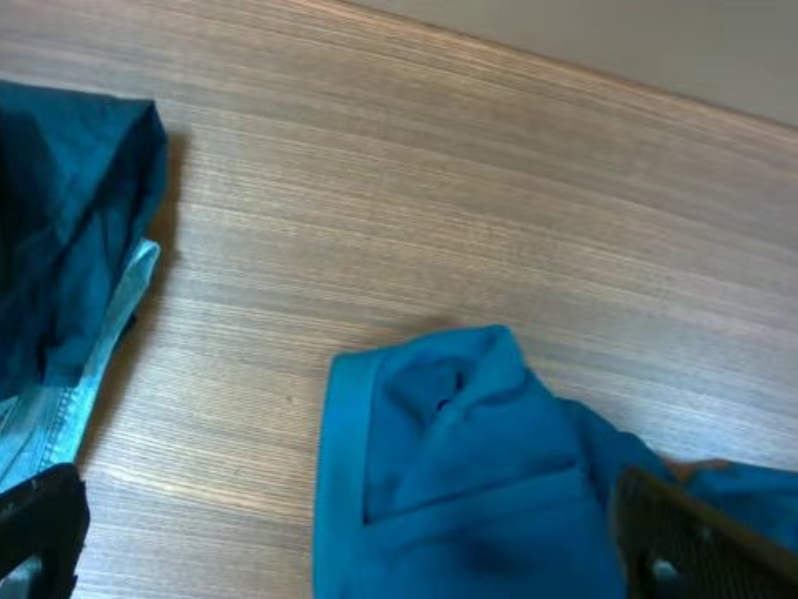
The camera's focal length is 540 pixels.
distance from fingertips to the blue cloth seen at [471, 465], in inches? 11.3 inches
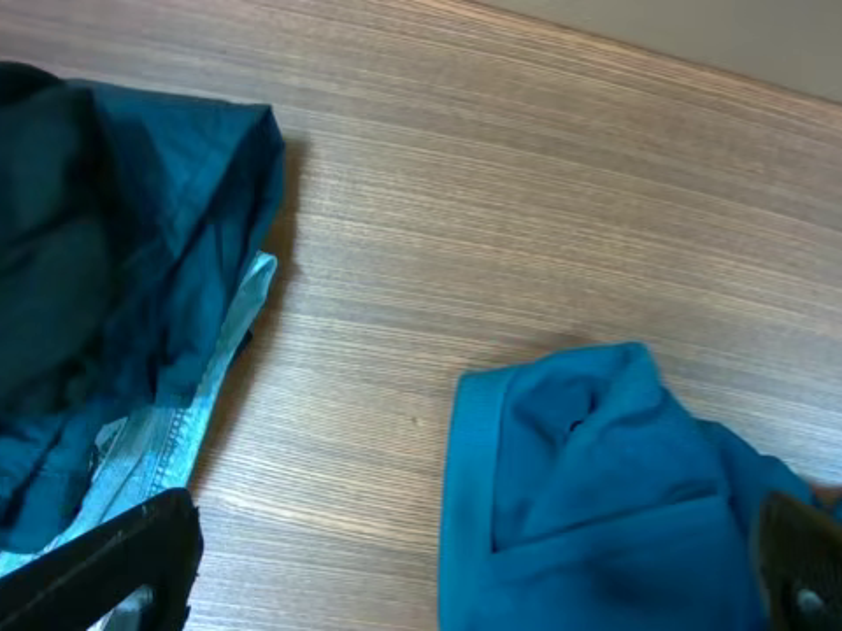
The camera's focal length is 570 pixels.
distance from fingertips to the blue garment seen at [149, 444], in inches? 12.4 inches
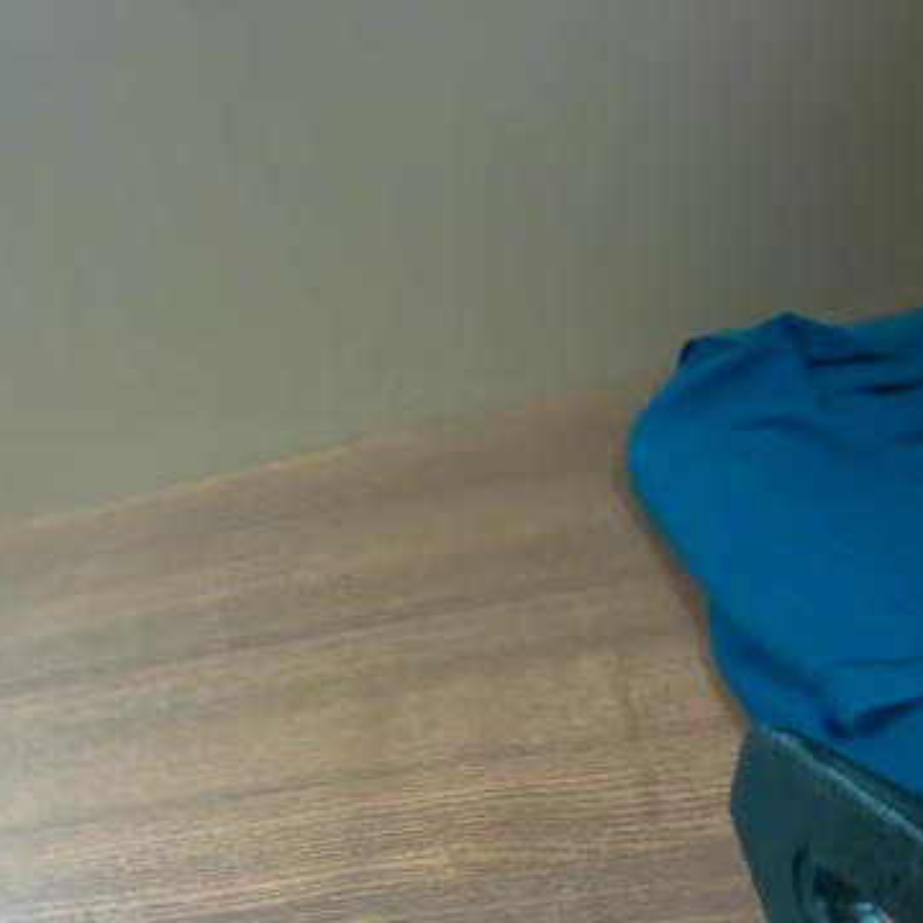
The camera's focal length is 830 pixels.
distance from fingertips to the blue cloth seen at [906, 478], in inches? 14.6 inches
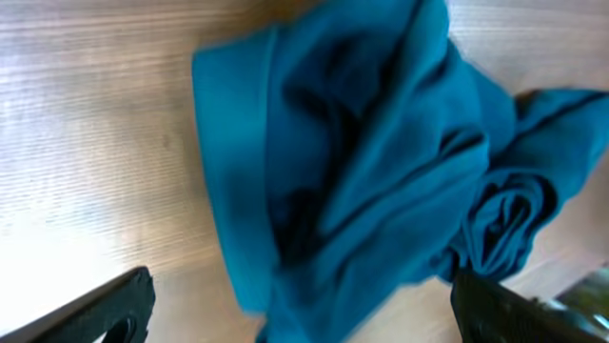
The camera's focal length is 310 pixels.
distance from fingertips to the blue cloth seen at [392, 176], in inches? 4.1 inches
